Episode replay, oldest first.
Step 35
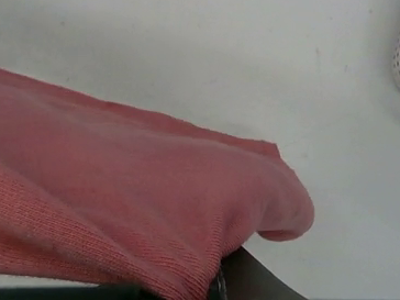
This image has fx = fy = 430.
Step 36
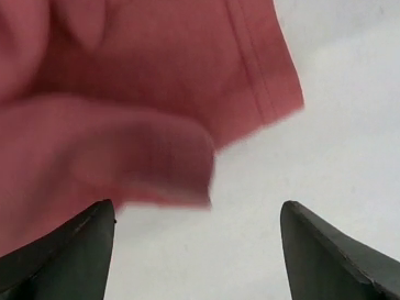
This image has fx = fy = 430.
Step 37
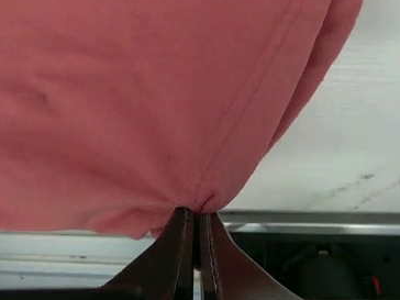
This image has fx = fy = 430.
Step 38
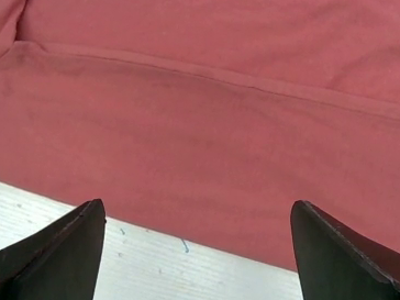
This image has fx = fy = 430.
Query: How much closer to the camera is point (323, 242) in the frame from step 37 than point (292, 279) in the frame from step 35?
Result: 7.1 inches
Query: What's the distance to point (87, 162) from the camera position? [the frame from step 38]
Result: 13.1 inches
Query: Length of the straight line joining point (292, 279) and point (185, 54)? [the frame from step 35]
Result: 12.1 inches
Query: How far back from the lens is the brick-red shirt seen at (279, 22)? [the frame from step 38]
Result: 12.8 inches
